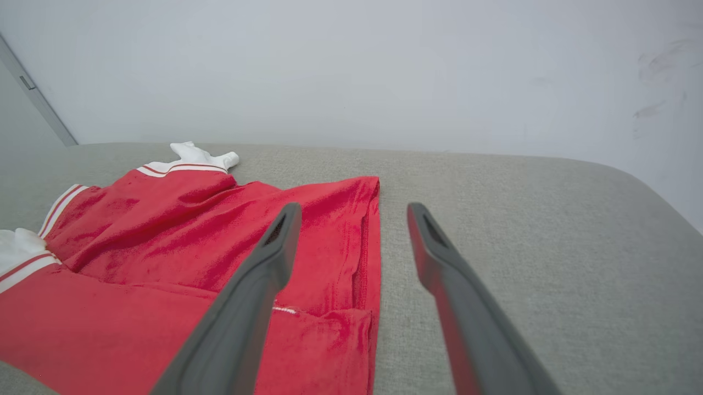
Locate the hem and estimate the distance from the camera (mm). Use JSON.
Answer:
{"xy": [365, 258], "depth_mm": 247}

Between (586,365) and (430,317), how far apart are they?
0.108 m

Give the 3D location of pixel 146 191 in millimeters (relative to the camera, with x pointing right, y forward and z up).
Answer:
(-266, 343, 3)

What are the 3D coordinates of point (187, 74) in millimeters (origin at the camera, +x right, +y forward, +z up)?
(-360, 582, 263)

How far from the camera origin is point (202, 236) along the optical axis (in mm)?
271

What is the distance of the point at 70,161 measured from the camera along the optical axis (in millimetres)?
467

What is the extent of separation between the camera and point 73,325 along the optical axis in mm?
207

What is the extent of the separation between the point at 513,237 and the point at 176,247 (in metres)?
0.333

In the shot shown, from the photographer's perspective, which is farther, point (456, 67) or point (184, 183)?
point (456, 67)

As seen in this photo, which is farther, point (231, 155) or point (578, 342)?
point (231, 155)

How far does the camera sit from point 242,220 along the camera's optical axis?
0.282m

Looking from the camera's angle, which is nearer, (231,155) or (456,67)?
(231,155)

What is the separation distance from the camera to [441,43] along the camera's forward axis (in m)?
0.466

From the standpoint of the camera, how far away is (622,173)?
385mm

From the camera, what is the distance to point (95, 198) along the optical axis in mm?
325

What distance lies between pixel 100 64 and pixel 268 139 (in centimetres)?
43.2

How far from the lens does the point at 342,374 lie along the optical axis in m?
0.167

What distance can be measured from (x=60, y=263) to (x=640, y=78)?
2.782ft
